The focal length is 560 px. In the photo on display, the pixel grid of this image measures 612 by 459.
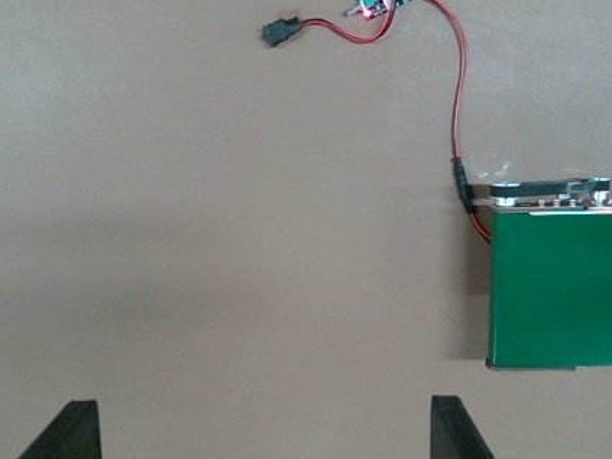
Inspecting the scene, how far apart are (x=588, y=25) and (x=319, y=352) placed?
1.417 ft

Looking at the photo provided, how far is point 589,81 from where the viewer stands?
552 millimetres

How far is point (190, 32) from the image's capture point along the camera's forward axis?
549 millimetres

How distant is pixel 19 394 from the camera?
628mm

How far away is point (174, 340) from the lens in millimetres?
613

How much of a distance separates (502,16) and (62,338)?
56.9cm

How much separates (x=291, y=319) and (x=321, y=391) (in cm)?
8.9

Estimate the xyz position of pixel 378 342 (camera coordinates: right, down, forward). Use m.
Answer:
(0.077, 0.120, 0.610)

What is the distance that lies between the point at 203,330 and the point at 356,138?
26.2 cm

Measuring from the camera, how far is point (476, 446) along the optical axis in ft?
0.406

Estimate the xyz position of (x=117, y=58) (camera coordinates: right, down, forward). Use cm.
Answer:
(-19.0, -17.2, 55.5)

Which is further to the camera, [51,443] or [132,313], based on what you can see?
[132,313]

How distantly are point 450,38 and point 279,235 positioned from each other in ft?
0.861

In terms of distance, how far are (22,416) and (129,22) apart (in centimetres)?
44.7

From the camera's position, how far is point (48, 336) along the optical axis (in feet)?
2.015

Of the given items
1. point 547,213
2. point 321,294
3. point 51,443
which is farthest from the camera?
point 321,294

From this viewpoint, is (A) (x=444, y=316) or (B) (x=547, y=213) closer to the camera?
(B) (x=547, y=213)

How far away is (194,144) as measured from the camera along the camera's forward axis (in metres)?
0.571

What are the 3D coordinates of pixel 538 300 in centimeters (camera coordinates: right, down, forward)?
(21.6, 6.5, 52.4)

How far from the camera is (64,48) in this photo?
0.554 meters

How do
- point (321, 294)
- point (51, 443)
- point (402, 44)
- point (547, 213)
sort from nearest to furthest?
point (51, 443) < point (547, 213) < point (402, 44) < point (321, 294)

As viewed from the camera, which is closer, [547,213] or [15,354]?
[547,213]

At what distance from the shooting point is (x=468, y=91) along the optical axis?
556 millimetres
